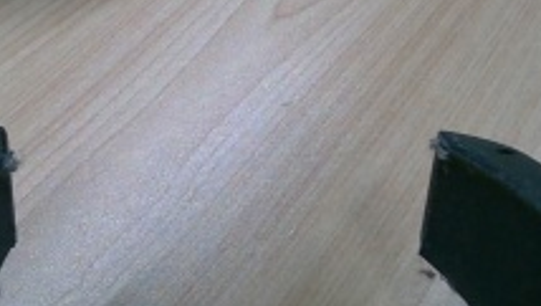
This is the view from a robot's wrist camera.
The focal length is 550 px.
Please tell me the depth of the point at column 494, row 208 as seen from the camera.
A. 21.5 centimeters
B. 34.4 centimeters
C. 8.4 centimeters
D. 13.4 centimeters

C

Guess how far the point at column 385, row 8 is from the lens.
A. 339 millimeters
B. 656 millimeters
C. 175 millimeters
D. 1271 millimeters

C

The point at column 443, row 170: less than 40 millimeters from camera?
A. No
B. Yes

A

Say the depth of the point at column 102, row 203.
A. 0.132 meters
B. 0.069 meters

A

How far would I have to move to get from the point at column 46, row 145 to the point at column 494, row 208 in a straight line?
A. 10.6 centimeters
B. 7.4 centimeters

A

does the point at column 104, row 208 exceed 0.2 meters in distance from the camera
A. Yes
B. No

B

